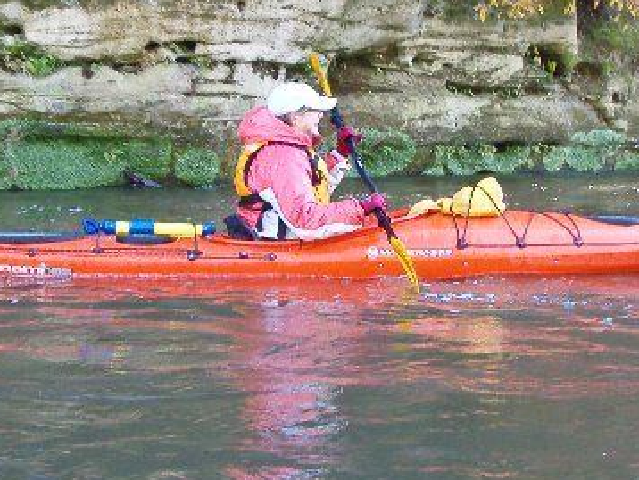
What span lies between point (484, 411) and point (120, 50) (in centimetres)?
725

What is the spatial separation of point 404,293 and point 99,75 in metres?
5.23

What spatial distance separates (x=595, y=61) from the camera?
1293cm

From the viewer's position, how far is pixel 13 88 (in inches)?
405

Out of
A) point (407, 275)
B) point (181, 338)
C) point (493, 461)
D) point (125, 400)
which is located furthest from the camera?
point (407, 275)

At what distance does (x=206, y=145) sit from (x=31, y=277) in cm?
479

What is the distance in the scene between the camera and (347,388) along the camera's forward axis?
432 centimetres

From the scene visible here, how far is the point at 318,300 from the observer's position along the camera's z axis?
6082mm

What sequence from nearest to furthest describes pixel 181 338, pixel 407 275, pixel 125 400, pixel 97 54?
pixel 125 400
pixel 181 338
pixel 407 275
pixel 97 54

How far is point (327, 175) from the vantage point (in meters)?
7.23

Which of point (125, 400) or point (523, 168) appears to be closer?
point (125, 400)

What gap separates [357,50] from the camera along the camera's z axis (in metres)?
11.6

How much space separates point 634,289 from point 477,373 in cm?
212

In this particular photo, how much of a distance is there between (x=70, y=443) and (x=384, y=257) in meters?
3.24

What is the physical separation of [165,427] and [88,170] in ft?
24.5

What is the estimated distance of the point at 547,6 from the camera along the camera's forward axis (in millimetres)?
12254

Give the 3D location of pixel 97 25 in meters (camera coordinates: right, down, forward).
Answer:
(-1.97, -1.90, 10.31)

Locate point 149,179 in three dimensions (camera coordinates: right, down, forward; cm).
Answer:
(-162, -58, 1120)

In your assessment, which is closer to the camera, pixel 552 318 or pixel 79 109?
pixel 552 318

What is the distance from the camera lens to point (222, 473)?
11.3 ft

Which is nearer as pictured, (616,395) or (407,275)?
(616,395)

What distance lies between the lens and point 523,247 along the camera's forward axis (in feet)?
22.3

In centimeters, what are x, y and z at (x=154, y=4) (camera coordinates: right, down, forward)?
(-148, -211, 1042)
